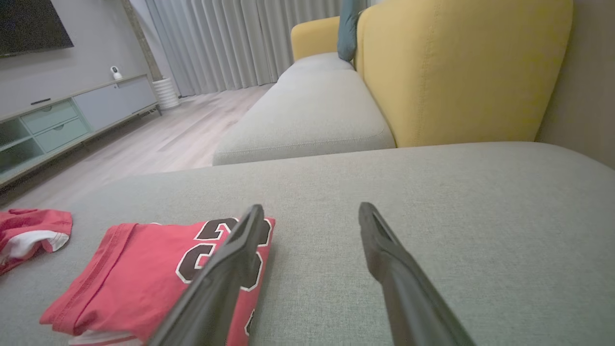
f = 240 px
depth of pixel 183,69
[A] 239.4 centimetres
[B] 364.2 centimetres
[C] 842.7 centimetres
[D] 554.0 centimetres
B

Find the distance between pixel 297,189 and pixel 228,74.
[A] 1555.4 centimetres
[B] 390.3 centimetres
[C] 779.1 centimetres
B

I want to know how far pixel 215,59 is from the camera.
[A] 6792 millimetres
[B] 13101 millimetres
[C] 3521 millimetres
C

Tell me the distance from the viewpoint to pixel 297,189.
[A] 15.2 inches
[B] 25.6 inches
A

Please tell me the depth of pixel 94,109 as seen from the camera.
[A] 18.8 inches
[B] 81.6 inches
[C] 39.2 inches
B

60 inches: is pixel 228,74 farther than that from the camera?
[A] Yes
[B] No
A

